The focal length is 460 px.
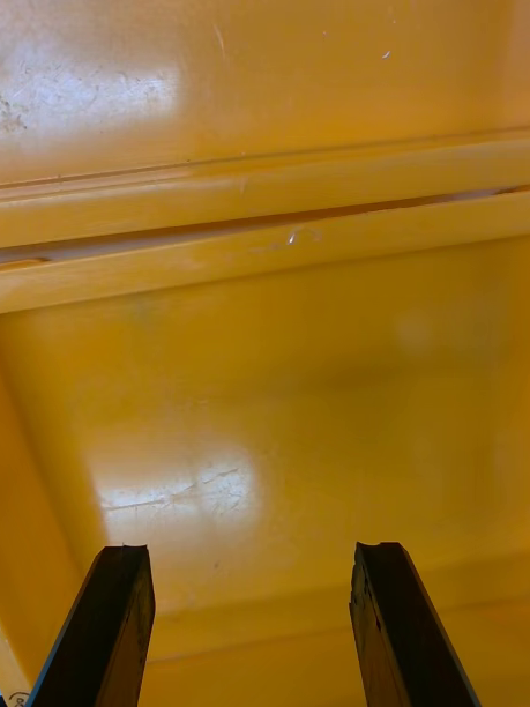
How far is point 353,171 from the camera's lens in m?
0.146

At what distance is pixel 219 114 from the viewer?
0.192 meters

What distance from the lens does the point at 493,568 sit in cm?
30.8

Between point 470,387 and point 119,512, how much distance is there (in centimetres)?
21.2

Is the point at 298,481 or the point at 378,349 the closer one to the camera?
the point at 378,349

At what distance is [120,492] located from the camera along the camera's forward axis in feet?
0.845

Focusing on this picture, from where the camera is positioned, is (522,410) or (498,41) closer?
(498,41)

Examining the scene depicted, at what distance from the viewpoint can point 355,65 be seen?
19.0cm

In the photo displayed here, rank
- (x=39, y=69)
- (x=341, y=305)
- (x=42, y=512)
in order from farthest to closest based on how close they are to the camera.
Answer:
(x=42, y=512) > (x=341, y=305) > (x=39, y=69)

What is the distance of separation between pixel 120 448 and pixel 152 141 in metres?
0.157

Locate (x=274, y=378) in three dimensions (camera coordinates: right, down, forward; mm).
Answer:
(5, 13, 240)

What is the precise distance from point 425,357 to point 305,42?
16.0cm

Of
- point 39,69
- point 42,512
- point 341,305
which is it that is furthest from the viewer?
point 42,512

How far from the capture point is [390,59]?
0.191 meters

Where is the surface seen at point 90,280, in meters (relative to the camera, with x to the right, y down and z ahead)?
(-0.059, -0.025, 0.152)

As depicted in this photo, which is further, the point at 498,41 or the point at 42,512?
the point at 42,512

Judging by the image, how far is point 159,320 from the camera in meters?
0.223

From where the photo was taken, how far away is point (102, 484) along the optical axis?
25.5 cm

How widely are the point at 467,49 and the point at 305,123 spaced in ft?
0.248

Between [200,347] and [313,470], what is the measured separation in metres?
0.099

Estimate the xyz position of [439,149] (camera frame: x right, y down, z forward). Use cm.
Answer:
(5.6, -6.6, 14.5)

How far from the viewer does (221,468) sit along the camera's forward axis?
10.14 inches

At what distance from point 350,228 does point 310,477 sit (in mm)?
161
